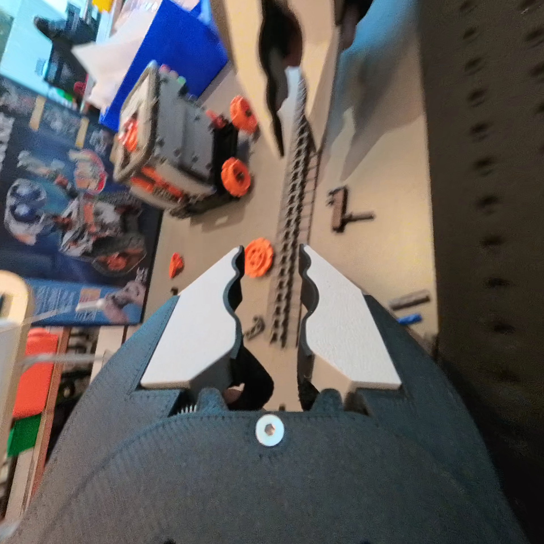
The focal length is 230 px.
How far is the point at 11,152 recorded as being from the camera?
0.29 m

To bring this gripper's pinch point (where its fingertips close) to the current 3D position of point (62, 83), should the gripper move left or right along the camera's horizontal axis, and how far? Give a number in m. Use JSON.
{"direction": "left", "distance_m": 2.121}

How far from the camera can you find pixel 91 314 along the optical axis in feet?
1.16

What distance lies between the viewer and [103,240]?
0.36 metres

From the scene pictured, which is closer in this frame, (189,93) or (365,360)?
(365,360)

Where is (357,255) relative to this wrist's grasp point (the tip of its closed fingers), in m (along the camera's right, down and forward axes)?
(0.067, 0.002, 0.026)

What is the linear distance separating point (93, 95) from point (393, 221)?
522mm

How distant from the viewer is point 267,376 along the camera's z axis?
0.513 ft

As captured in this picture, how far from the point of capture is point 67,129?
33.2cm

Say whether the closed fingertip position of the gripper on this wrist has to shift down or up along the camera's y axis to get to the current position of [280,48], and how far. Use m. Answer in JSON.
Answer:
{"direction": "up", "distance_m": 0.157}

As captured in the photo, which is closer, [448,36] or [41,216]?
[448,36]

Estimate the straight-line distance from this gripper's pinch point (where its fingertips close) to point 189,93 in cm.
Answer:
41.9

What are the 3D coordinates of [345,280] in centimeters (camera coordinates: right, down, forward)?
(3.3, 0.4, 10.1)

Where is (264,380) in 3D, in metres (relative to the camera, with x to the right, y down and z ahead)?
(-0.005, 0.071, 0.149)

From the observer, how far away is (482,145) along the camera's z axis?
0.12 metres

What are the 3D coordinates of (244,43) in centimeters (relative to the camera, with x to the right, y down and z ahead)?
(-1.8, -15.5, 15.5)

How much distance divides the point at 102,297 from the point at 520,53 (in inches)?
19.43

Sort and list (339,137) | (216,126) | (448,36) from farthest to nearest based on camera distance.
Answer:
(216,126), (339,137), (448,36)

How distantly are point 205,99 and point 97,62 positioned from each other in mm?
159

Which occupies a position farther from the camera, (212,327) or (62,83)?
(62,83)

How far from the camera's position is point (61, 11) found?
4096 mm

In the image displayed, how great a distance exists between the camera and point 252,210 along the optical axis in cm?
26.7

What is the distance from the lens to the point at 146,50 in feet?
1.09

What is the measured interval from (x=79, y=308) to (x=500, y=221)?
0.47 metres

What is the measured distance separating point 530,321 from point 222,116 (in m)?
0.33

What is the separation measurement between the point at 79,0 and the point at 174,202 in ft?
20.32

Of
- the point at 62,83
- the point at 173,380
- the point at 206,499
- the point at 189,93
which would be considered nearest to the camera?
the point at 206,499
